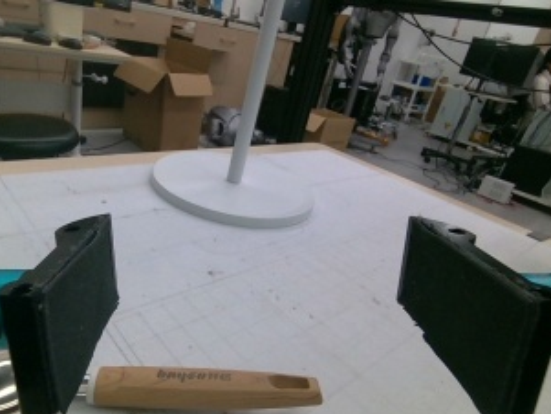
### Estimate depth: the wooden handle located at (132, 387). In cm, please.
20.5 centimeters, roughly.

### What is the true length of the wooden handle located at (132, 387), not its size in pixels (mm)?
Maybe 118 millimeters.

